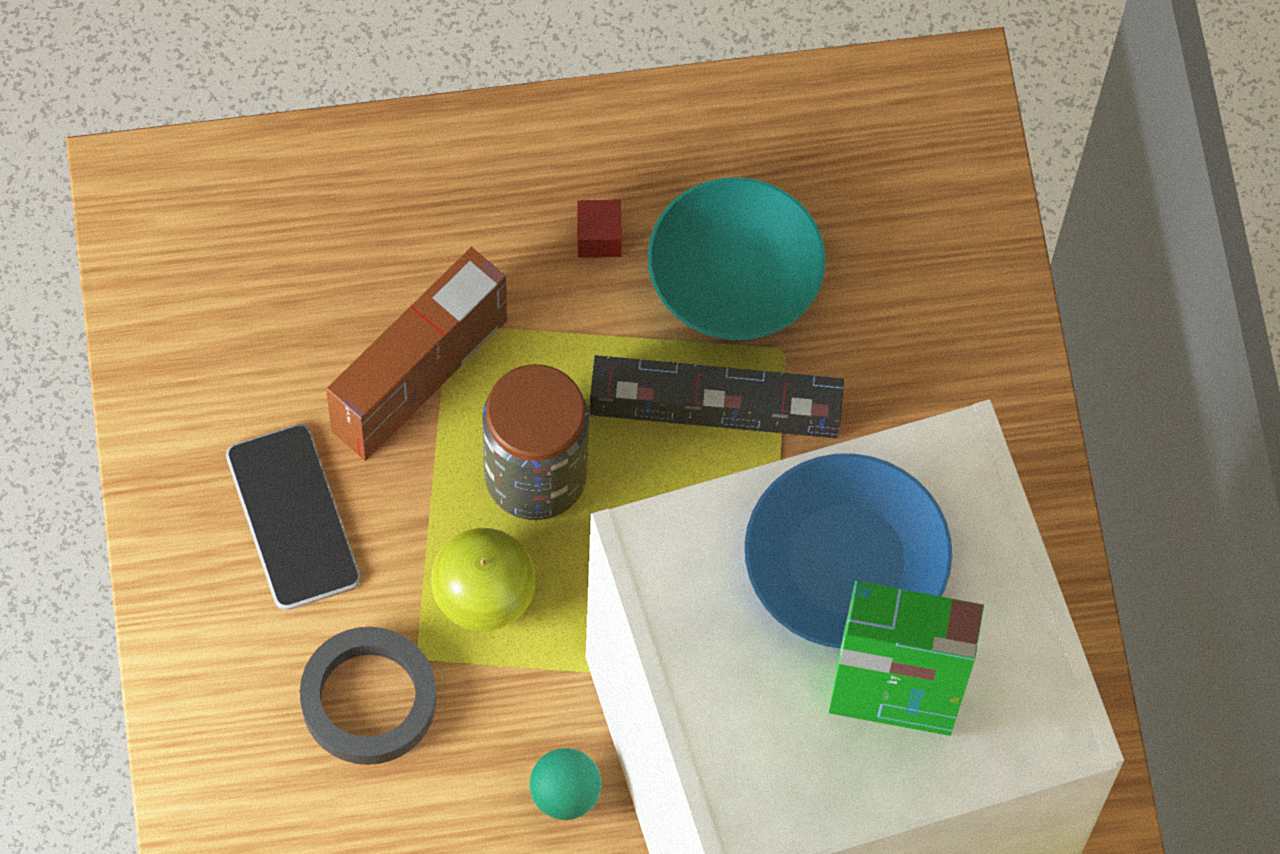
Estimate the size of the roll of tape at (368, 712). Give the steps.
Actual span ≈ 11.3 cm
Edge pixels: (368, 626), (368, 764)
Span in the image = 764 − 626 = 138 px
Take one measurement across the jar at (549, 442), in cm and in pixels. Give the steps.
Actual span ≈ 8.2 cm
Edge pixels: (483, 442), (587, 442)
Span in the image = 587 − 483 = 104 px
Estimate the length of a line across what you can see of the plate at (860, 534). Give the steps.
Actual span ≈ 14.9 cm
Edge pixels: (754, 589), (933, 497)
Span in the image = √((933 − 754)² + (589 − 497)²) = 201 px
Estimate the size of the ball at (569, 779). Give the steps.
Actual span ≈ 5.5 cm
Edge pixels: (540, 809), (590, 759)
Span in the image = √((590 − 540)² + (809 − 759)²) = 71 px
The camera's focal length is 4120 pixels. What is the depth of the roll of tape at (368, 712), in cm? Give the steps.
Depth = focal length × actual span ÷ span in the image = 4120 × 11.3 ÷ 138 = 337.4 cm
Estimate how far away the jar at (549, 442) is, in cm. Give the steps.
Depth = focal length × actual span ÷ span in the image = 4120 × 8.2 ÷ 104 = 324.8 cm
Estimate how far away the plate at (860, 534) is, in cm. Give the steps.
Depth = focal length × actual span ÷ span in the image = 4120 × 14.9 ÷ 201 = 305.4 cm
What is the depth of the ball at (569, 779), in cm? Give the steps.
Depth = focal length × actual span ÷ span in the image = 4120 × 5.5 ÷ 71 = 319.2 cm
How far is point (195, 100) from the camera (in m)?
4.491
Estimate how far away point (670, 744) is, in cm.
293.5
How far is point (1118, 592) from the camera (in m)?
3.915
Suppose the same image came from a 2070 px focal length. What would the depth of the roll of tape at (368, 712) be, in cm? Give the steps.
Depth = focal length × actual span ÷ span in the image = 2070 × 11.3 ÷ 138 = 169.5 cm
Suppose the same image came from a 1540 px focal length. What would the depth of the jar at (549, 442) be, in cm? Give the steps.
Depth = focal length × actual span ÷ span in the image = 1540 × 8.2 ÷ 104 = 121.4 cm
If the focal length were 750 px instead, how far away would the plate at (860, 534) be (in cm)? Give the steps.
Depth = focal length × actual span ÷ span in the image = 750 × 14.9 ÷ 201 = 55.6 cm
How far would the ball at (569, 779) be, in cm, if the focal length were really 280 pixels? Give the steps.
Depth = focal length × actual span ÷ span in the image = 280 × 5.5 ÷ 71 = 21.7 cm
